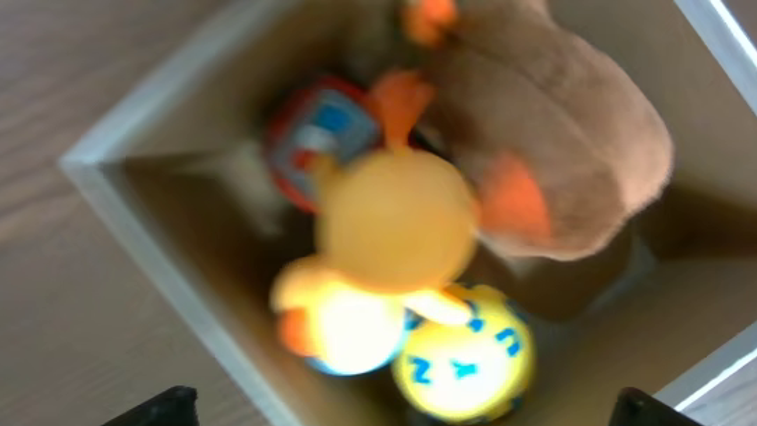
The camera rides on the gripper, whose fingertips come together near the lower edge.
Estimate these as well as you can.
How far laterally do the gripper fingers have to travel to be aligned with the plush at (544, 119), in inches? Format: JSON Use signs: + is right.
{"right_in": 2.1}

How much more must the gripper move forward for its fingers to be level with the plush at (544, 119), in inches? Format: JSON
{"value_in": 3.9}

